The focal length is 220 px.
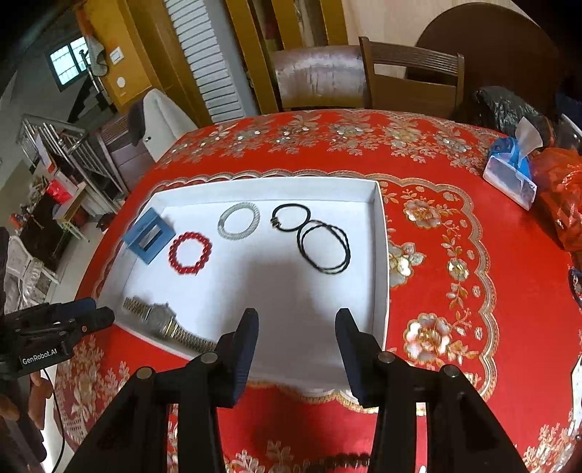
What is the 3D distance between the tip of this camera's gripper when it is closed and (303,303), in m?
0.076

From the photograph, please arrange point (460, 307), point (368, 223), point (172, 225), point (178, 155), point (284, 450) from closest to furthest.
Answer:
point (284, 450)
point (460, 307)
point (368, 223)
point (172, 225)
point (178, 155)

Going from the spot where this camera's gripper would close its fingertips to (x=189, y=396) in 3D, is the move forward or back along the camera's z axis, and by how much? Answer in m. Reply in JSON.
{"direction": "back", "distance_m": 0.073}

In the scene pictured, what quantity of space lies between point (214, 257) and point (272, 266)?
7.4 centimetres

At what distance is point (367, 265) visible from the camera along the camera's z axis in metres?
0.213

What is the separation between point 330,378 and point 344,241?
0.449 ft

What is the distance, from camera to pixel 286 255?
9.26 inches

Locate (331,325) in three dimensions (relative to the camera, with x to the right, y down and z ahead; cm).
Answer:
(3.3, 5.9, 19.0)

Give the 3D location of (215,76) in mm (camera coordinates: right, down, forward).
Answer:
(-352, -823, 723)

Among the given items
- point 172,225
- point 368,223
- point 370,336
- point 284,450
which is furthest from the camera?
point 172,225

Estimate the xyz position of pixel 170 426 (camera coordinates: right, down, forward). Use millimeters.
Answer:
(-126, 172, 156)

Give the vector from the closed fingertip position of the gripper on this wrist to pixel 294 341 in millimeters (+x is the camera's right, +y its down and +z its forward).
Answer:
(0, 37, 59)

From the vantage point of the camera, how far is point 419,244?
0.709ft

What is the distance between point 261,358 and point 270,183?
0.652 feet

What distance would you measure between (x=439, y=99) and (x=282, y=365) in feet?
3.036

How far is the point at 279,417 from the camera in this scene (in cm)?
15.5

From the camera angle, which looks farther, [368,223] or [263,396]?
[368,223]

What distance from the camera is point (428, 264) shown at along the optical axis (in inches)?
7.95

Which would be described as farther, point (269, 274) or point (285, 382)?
point (269, 274)

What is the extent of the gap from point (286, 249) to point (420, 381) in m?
0.190

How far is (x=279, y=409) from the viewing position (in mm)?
159

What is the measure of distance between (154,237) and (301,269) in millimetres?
219

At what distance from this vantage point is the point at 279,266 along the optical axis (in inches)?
9.04

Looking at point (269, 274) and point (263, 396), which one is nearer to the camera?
point (263, 396)

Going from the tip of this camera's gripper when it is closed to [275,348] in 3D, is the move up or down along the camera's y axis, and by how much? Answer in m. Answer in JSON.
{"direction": "down", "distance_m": 0.043}

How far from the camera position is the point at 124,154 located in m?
0.710

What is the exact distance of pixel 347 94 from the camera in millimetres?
671
